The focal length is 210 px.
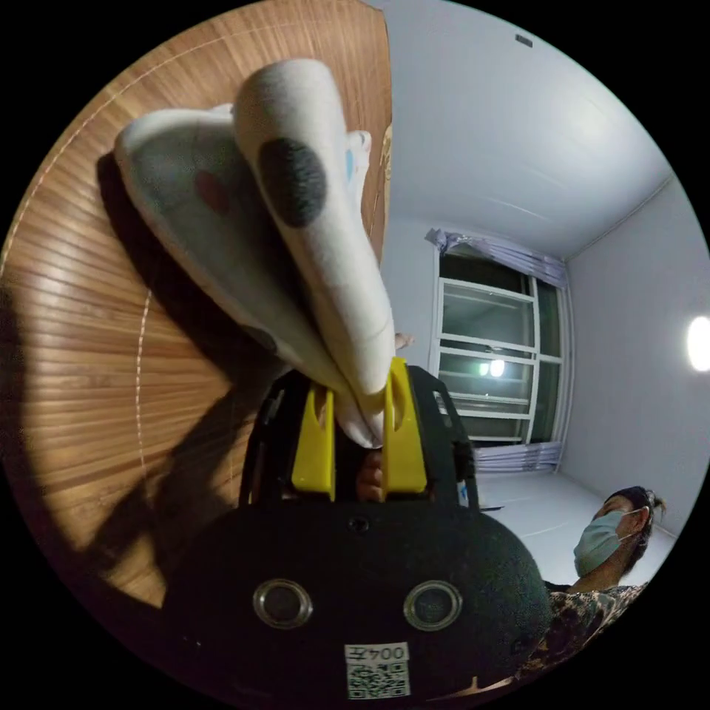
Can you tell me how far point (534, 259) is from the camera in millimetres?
2507

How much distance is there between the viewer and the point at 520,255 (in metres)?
2.544

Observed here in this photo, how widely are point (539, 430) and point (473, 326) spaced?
2311 mm

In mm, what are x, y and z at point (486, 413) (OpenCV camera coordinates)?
(1987, 819, 2864)

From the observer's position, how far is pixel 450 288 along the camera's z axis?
2.984 meters

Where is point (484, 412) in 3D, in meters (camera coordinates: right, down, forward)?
(1.948, 0.794, 2.874)

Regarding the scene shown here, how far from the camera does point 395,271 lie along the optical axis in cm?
284.3

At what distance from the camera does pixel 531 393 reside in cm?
274.5

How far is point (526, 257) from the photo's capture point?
8.285 ft

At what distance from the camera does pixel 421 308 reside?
9.324ft

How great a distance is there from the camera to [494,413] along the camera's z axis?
286.4cm

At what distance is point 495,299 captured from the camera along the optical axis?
2.929m

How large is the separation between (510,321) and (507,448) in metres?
2.062

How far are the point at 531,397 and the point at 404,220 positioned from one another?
3.541 metres

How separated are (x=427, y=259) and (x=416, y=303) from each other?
0.741 m

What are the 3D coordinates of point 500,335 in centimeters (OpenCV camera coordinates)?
(226.5, -41.7, 290.0)

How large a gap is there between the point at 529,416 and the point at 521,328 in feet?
4.823

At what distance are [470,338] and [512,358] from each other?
2.777 feet
